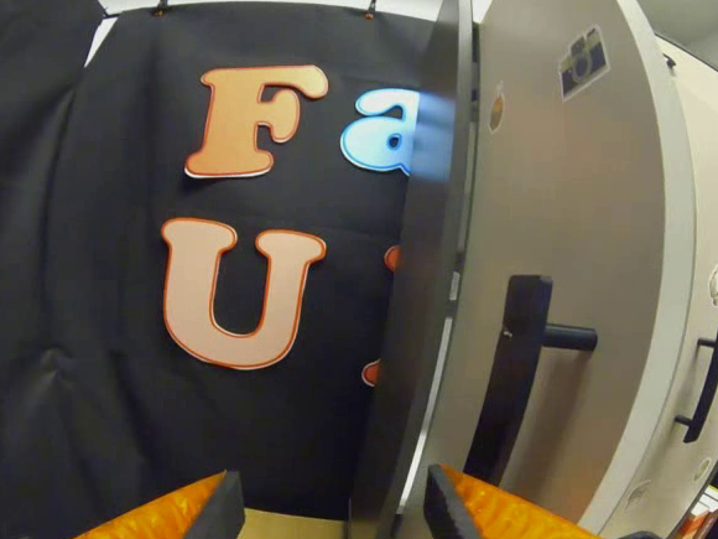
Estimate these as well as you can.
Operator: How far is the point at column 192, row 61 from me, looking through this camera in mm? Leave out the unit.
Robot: 705
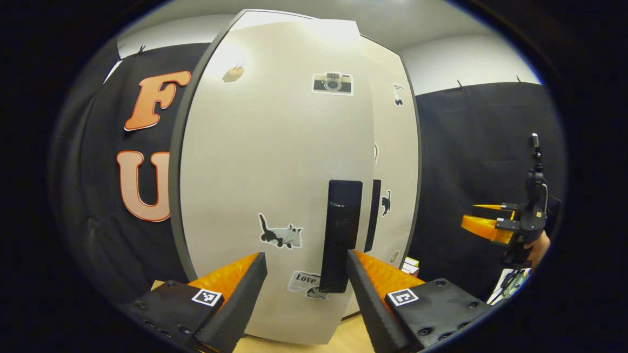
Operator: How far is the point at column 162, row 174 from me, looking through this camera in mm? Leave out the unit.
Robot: 446
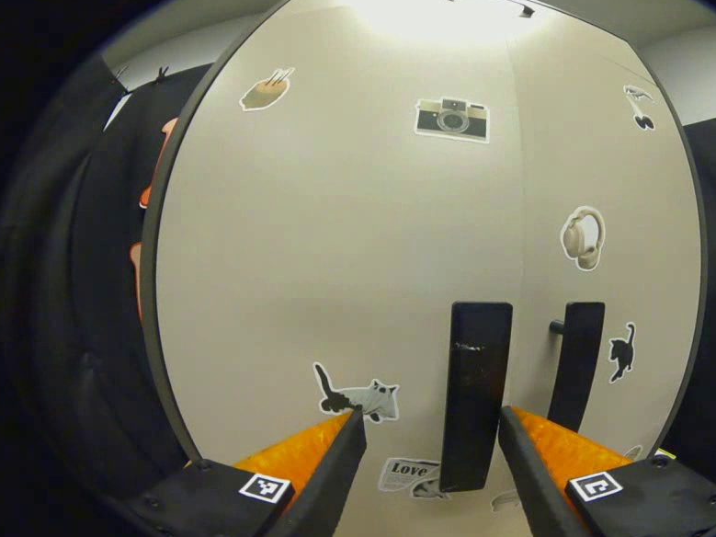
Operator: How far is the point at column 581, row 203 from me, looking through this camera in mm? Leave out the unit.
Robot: 150
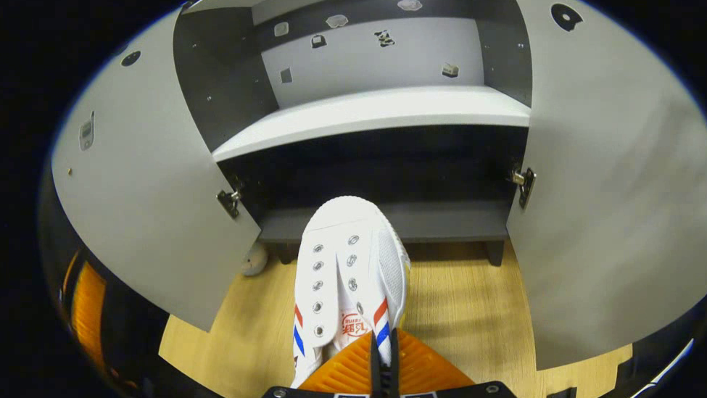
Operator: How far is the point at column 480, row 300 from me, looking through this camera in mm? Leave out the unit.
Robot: 329
